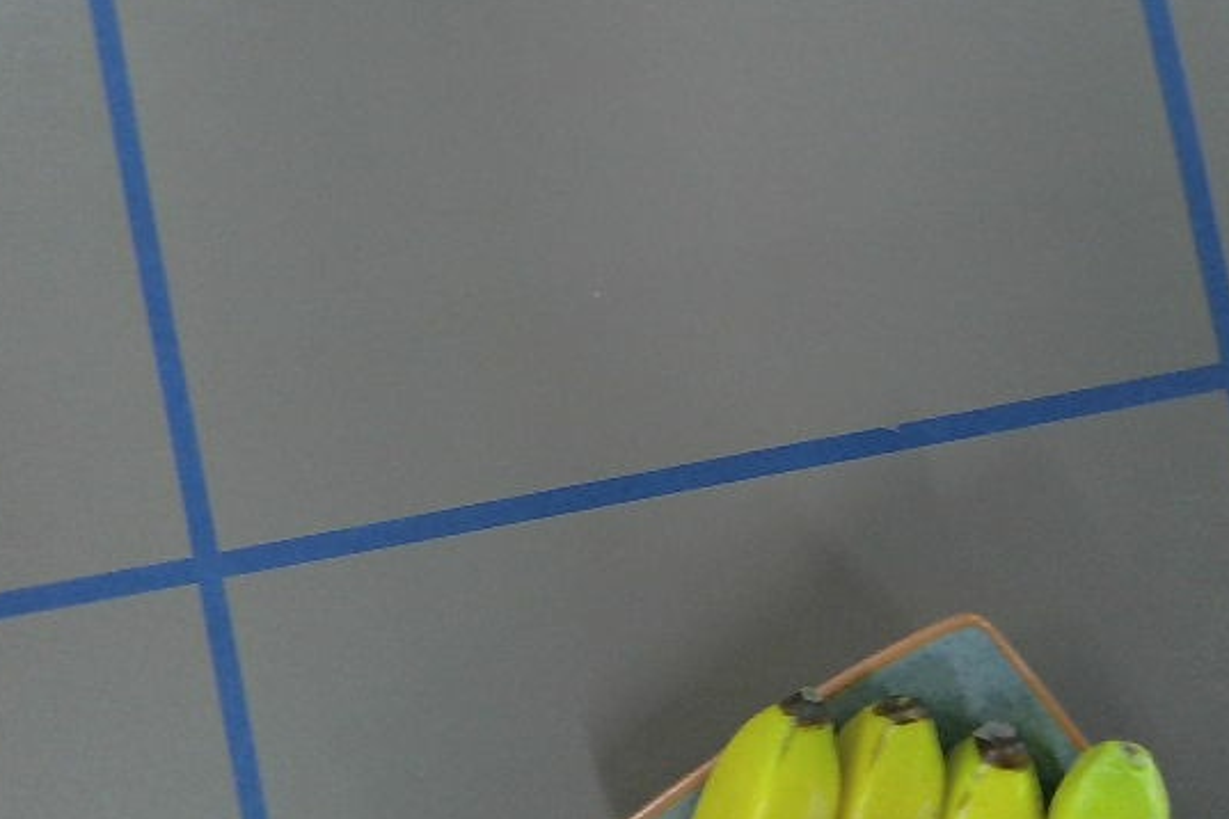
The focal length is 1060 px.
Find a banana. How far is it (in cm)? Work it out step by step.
Pixel: (774, 776)
Endpoints: (719, 758), (836, 758)
Size in the image = 836 - 719 = 117 px
Real size ~ 3.6 cm
Distance = focal length * real size / size in the image = 1060 * 3.6 / 117 = 32.6 cm
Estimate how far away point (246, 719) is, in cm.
40.8
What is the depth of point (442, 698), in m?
0.408
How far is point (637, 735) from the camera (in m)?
0.407
